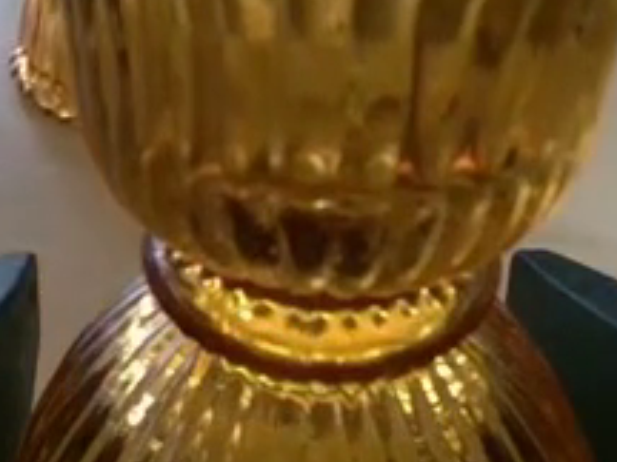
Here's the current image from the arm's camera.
The spot at pixel <338, 377> lies at roughly 7.8 cm from the camera.
In the real scene, the spot at pixel <212, 186> and the spot at pixel <187, 138> are separated by 0.4 cm, point to point.
The spot at pixel <392, 260> is at a depth of 7.1 cm.
Measured from the camera, the spot at pixel <327, 306> is 7.5 cm away.
The spot at pixel <81, 149> sits 21.4 cm from the camera.
Measured point to point, the spot at pixel <272, 337> and the spot at pixel <81, 149> are 14.9 cm apart.
